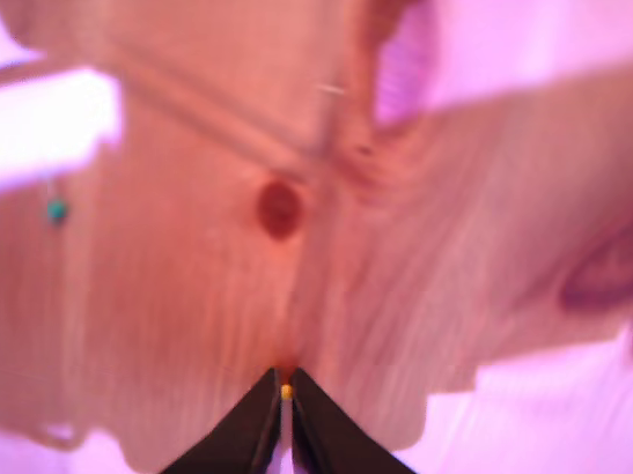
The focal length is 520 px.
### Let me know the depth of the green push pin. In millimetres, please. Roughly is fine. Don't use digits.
one hundred eleven millimetres

